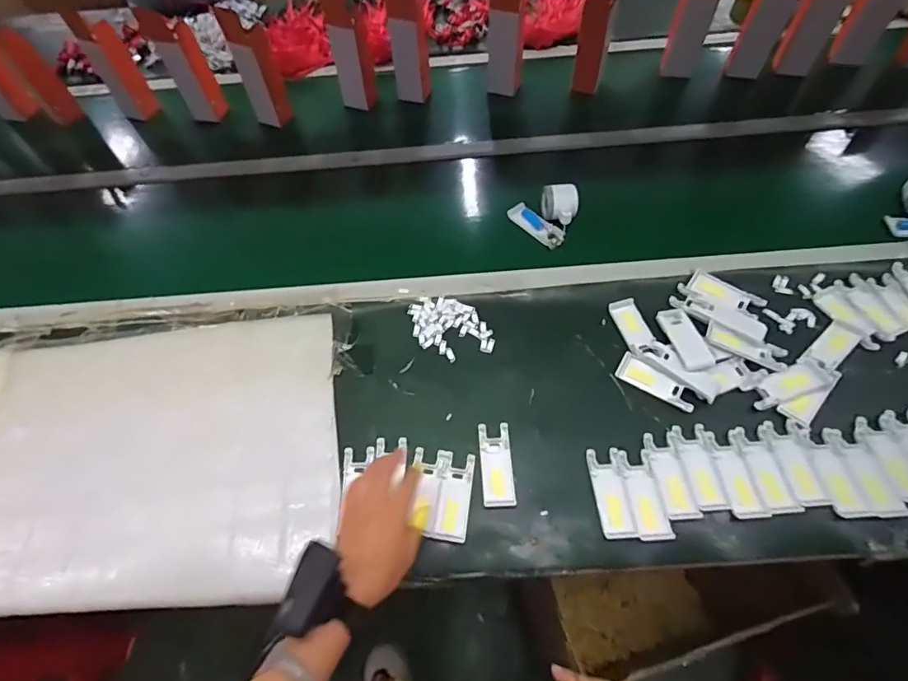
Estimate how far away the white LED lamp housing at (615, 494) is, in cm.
59.5
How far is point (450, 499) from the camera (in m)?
0.598
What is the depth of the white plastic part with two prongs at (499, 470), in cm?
62.1
